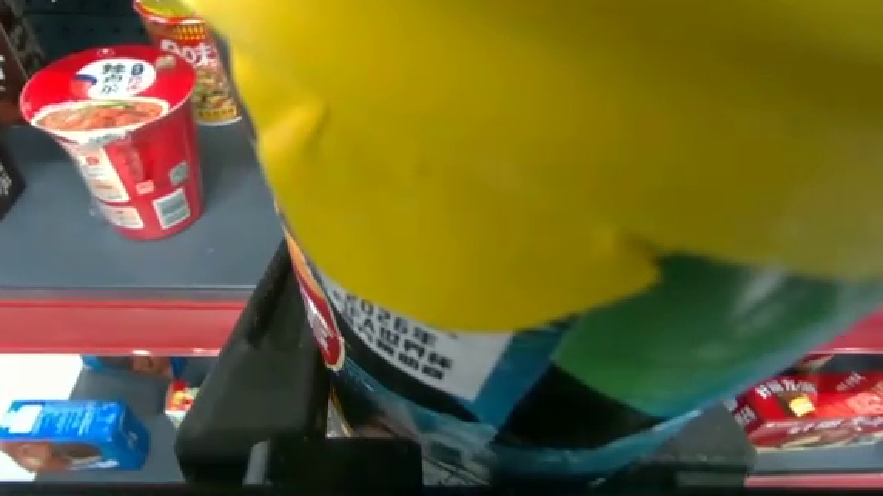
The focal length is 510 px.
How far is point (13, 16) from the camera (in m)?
0.388
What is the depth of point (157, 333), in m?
0.332
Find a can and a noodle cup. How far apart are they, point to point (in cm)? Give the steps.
Can: at (179, 31), depth ≈ 38.2 cm
Noodle cup: at (107, 97), depth ≈ 29.4 cm
Difference in the image plane ≈ 7.3 cm
Depth difference = 38.2 - 29.4 = 8.8 cm
Straight-line distance = sqrt(difference in the image plane^2 + depth difference^2) = sqrt(7.3^2 + 8.8^2) = 11.4 cm
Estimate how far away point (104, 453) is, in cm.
58.4
